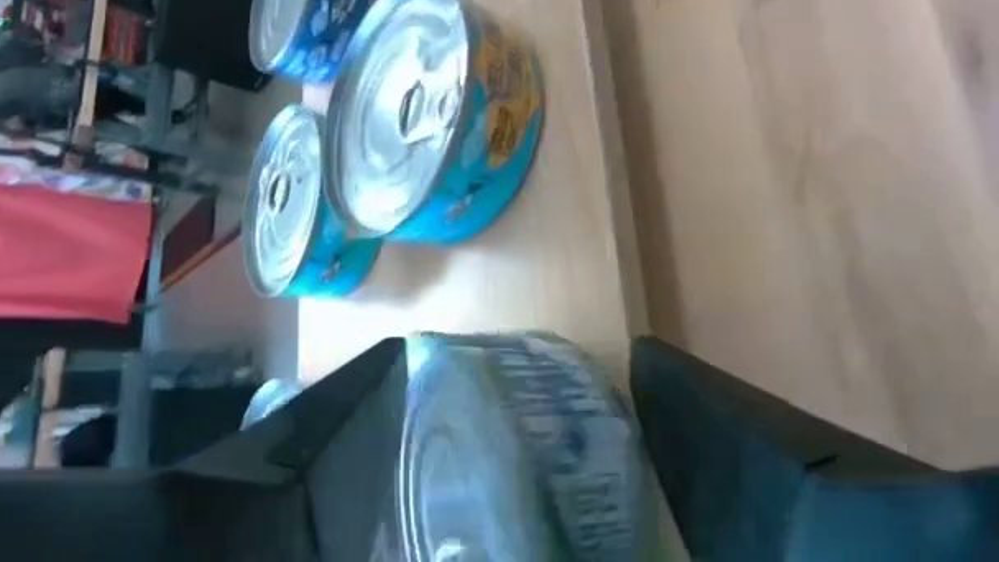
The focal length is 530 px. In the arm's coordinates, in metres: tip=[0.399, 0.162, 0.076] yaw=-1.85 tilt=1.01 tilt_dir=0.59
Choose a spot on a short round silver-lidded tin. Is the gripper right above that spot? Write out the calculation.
Short round silver-lidded tin: pixel (506, 462)
Where the gripper would land: (525, 364)
Gap right in the picture ≈ 0.000 m
Gap up in the picture ≈ -0.020 m
Picture right, in the arm's axes = (cos(yaw), sin(yaw)) = (cos(-1.85), sin(-1.85)) = (-0.276, -0.961)
Picture up, in the arm's axes = (-sin(yaw), cos(yaw)) = (0.961, -0.276)
Move = gap right × picture right + gap up × picture up = 0.000 × (-0.276, -0.961) + (-0.020) × (0.961, -0.276) = (-0.019, 0.006) m
New position = tip + move = (0.399, 0.162) + (-0.019, 0.006) = (0.380, 0.168) m
Length of the move = √((-0.019)² + 0.006²) = 0.01992 m
Lined up (within 0.02 m)? 0.01992 < 0.02, so yes
